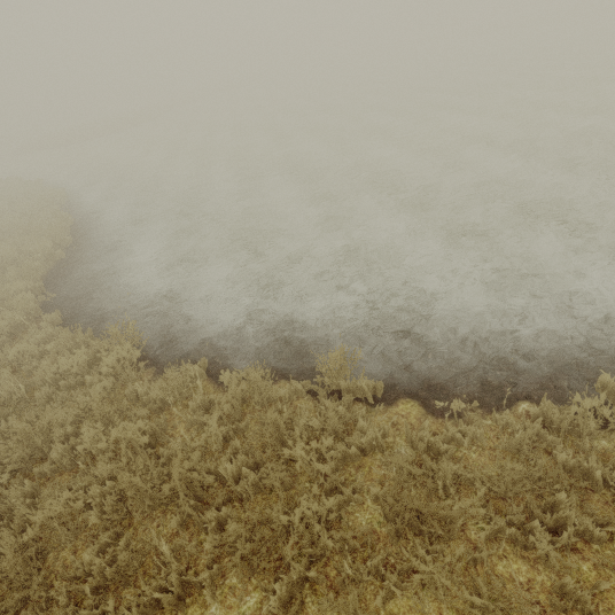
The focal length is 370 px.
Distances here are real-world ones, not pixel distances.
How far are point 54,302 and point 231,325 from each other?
5.36 meters

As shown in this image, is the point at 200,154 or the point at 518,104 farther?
the point at 200,154

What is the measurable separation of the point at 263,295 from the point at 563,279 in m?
5.71

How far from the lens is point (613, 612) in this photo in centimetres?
294

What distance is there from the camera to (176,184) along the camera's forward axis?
57.5 feet

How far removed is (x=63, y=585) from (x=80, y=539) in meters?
0.58

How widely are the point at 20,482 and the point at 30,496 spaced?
24cm

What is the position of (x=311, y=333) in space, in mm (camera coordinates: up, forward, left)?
(-470, 6563, -62)

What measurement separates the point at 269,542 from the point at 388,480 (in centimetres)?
143

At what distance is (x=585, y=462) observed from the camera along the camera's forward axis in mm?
3670

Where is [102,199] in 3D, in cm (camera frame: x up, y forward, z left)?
(512, 1732, 974)

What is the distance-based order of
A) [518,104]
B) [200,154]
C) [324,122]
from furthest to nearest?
[324,122], [200,154], [518,104]

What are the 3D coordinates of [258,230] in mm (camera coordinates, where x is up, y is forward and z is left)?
(2331, 11159, 1494)

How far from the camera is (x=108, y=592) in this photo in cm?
358

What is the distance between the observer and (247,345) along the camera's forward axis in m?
6.54

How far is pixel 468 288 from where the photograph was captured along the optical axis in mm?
7002

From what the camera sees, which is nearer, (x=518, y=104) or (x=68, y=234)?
(x=68, y=234)

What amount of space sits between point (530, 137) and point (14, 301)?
17.3 m

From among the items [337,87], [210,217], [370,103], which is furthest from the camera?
[337,87]

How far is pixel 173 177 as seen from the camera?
18.8m

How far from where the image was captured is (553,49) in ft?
107

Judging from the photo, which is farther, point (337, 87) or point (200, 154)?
point (337, 87)
